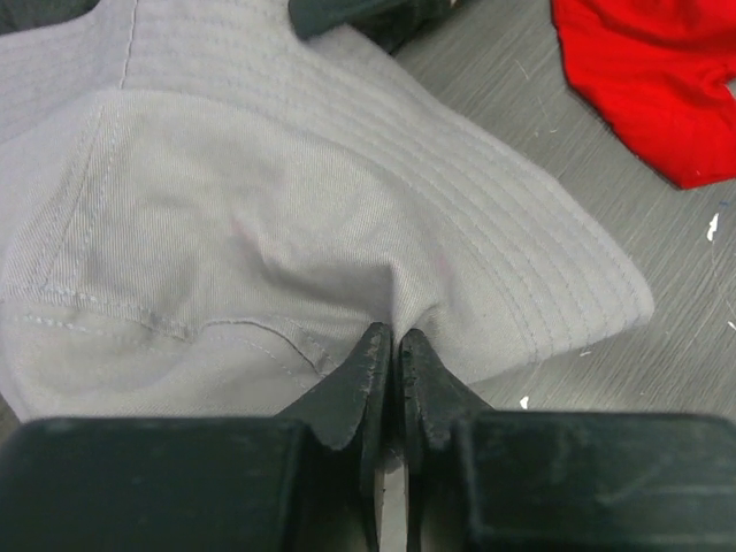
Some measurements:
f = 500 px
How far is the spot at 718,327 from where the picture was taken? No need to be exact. 0.39 metres.
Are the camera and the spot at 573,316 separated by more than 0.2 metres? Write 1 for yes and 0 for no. 0
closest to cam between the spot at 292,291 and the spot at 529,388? The spot at 292,291.
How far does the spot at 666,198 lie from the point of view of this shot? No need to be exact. 0.44 metres.
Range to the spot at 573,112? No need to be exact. 0.48 metres.
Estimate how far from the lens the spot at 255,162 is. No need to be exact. 0.18 metres.
